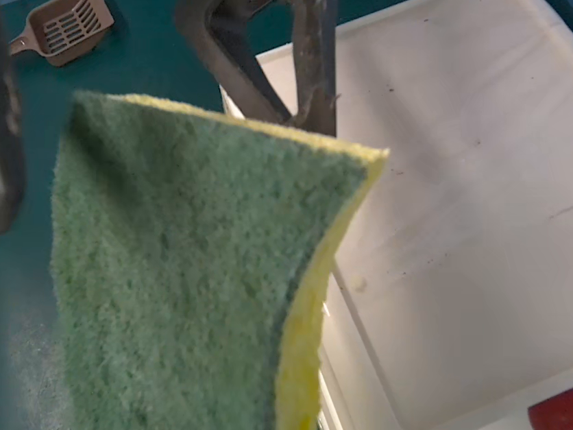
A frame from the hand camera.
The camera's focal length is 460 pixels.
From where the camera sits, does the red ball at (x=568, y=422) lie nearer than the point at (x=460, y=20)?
yes
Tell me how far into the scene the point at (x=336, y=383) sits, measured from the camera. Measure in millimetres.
196
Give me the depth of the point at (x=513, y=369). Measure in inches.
7.8
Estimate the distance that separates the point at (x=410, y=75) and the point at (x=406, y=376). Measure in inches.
6.0
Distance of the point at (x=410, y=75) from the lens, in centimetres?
26.6
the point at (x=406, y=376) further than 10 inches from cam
no
